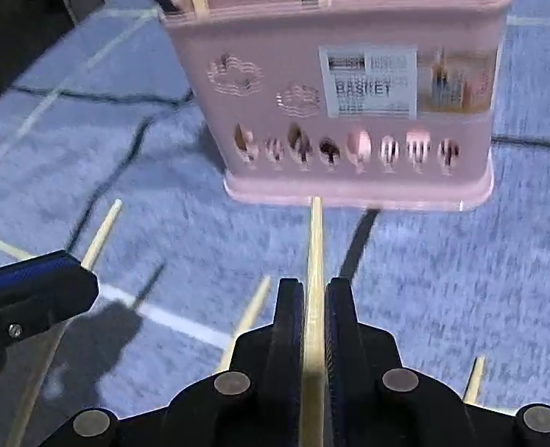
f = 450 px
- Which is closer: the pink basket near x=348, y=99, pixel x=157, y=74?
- That's the pink basket near x=348, y=99.
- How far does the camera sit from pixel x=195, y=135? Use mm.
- Around 287 mm.
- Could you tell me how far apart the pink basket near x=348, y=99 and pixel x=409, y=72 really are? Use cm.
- Close to 2.9 cm.
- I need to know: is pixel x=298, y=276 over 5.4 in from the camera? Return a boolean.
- True
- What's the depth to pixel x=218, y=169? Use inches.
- Roughly 10.5 in from the viewpoint.
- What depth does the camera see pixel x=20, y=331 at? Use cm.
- 12.9 cm, roughly.
